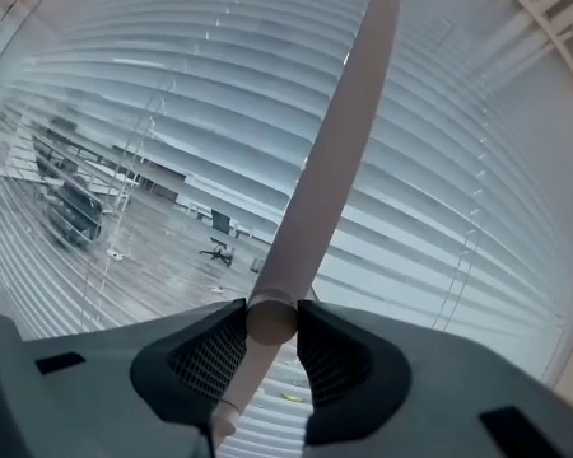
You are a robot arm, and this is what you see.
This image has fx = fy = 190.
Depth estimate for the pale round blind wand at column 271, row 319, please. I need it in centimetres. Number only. 9.8
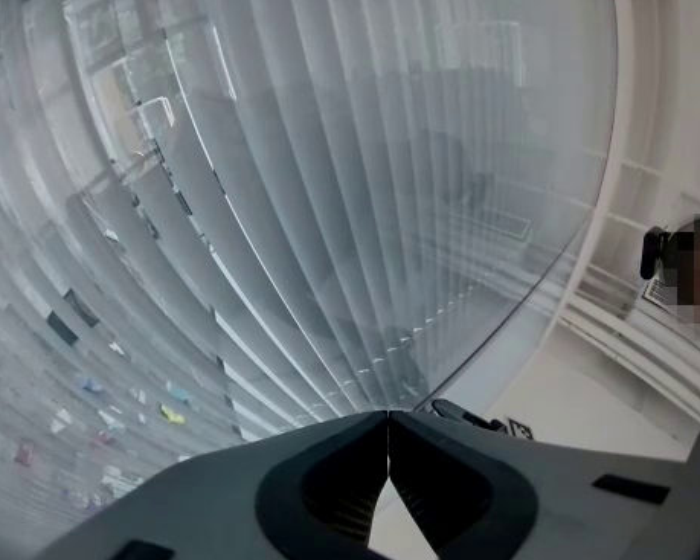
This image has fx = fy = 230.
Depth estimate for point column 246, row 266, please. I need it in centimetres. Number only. 13.9
